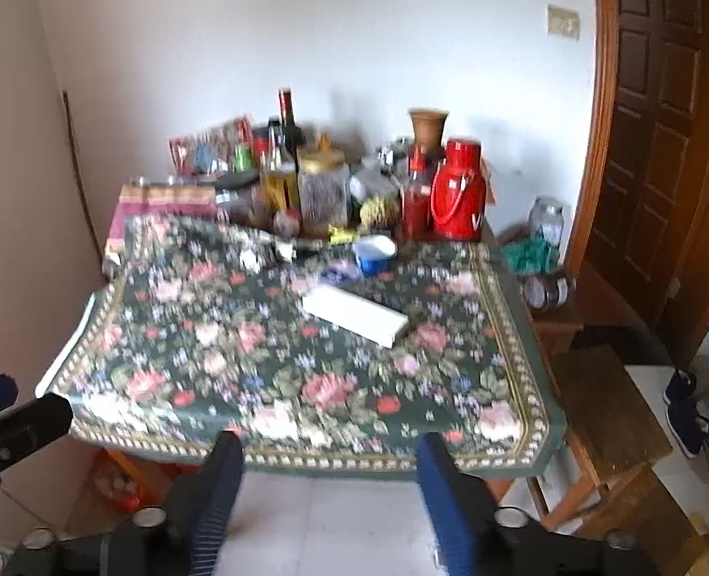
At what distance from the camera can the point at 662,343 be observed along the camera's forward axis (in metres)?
1.39

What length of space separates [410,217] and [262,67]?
52.3cm

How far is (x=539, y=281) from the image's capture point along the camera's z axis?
875mm

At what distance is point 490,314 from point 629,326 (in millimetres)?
1453

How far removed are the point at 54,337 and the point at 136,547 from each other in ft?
3.78

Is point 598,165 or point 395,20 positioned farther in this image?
point 598,165

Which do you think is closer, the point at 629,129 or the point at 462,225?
the point at 462,225

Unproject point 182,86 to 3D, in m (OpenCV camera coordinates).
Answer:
(-0.424, -0.539, 0.843)

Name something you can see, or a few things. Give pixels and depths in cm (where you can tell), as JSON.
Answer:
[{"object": "blue bowl", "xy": [376, 253], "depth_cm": 63.6}, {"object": "long white box", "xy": [356, 312], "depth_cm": 53.7}, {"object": "floral tablecloth", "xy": [273, 382], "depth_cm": 45.6}, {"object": "red thermos", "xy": [457, 198], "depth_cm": 65.2}, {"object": "brown door", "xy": [661, 116]}, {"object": "wooden bench", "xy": [610, 420], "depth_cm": 65.4}]

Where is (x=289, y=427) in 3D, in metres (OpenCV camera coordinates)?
(-0.072, 0.154, 0.409)

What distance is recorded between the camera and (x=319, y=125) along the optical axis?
2.984 feet

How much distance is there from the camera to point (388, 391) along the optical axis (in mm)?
438

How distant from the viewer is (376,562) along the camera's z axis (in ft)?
2.70

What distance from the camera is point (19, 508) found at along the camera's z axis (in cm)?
59.9

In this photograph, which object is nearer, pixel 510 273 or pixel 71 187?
pixel 510 273

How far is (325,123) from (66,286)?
2.838 ft

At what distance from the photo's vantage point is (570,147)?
879 mm

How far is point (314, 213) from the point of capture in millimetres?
735
